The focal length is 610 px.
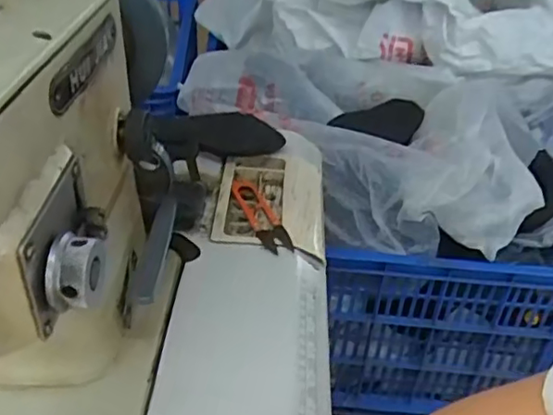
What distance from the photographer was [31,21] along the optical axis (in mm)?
316

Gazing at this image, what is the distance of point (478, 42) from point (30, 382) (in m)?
0.712

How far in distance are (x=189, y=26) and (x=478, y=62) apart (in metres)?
0.687

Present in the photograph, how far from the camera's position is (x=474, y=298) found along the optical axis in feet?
2.526

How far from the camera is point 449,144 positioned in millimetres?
704

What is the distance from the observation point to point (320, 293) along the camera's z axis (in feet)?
1.668

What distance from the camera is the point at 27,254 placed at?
27.1cm

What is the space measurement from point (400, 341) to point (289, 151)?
13.66 inches

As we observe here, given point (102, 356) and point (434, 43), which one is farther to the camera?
point (434, 43)

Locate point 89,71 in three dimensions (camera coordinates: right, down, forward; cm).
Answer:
(-10.5, -7.7, 35.0)

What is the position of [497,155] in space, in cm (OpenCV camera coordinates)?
(26.7, -6.3, 72.4)

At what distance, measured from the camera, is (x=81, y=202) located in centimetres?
33.8

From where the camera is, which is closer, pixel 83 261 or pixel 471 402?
pixel 83 261

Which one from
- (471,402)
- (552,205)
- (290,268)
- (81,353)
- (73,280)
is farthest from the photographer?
(552,205)

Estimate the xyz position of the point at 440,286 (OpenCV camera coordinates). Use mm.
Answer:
(208, 101, 767)

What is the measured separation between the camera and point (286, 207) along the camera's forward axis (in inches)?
23.14

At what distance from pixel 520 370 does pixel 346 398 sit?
247mm

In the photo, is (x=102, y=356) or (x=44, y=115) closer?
(x=44, y=115)

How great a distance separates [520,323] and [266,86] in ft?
1.613

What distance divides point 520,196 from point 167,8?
1146 millimetres

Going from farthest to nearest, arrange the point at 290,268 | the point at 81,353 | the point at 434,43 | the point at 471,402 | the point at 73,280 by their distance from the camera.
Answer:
the point at 434,43 > the point at 290,268 > the point at 81,353 > the point at 471,402 > the point at 73,280

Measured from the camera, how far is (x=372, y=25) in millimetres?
911

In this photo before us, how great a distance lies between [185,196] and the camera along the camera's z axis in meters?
0.568
